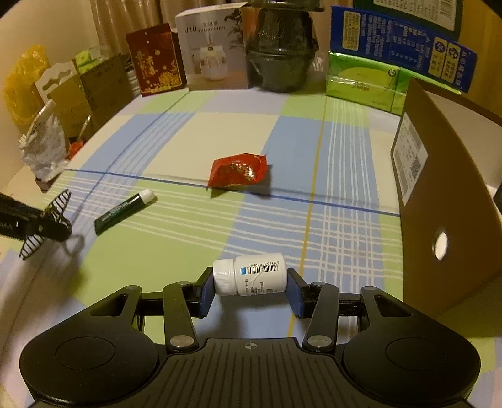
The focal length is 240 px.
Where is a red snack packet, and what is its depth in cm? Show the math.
Position in the image: (244, 169)
Edges: (210, 172), (266, 167)
Size in pixels = sqrt((266 - 210)**2 + (172 - 167)**2) = 56 px
True size ~ 5.9 cm
Depth = focal length * true size / size in pixels = 240 * 5.9 / 56 = 25.3 cm
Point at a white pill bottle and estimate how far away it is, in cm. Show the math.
Position in the image: (248, 275)
Edges: (248, 255), (251, 294)
Size in pixels = sqrt((251 - 248)**2 + (294 - 255)**2) = 39 px
True size ~ 2.3 cm
Depth = focal length * true size / size in pixels = 240 * 2.3 / 39 = 14.2 cm
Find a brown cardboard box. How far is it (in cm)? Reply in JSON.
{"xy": [438, 201], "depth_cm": 13.0}
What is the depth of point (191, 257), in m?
0.203
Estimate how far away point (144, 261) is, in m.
0.202
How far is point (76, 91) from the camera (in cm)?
71.4
